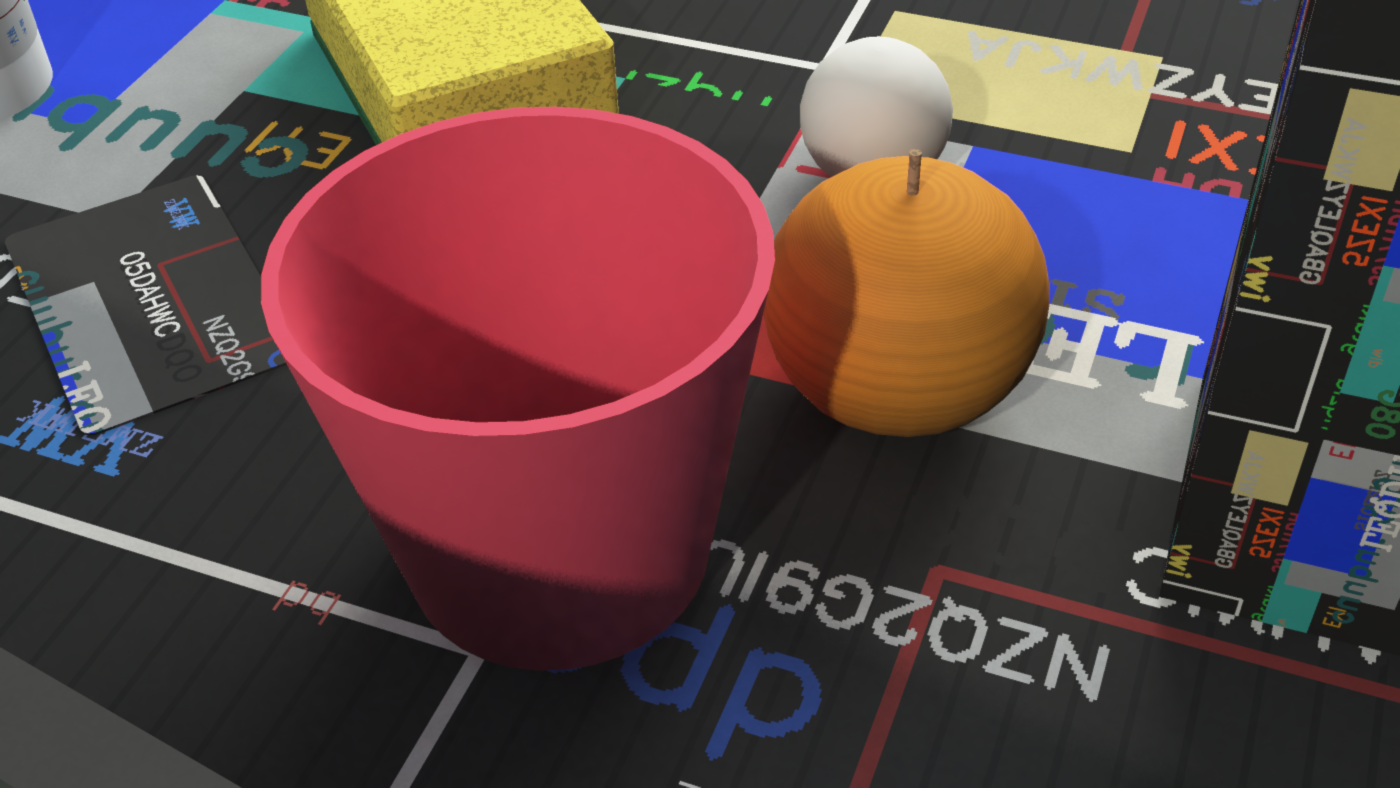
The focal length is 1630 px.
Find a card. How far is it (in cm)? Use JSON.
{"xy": [145, 303], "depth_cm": 41.1}
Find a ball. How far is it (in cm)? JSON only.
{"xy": [874, 105], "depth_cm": 40.8}
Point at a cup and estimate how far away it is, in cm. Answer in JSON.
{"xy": [526, 326], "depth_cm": 35.1}
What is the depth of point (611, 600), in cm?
31.0
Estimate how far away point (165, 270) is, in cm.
42.0
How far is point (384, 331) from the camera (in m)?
0.330
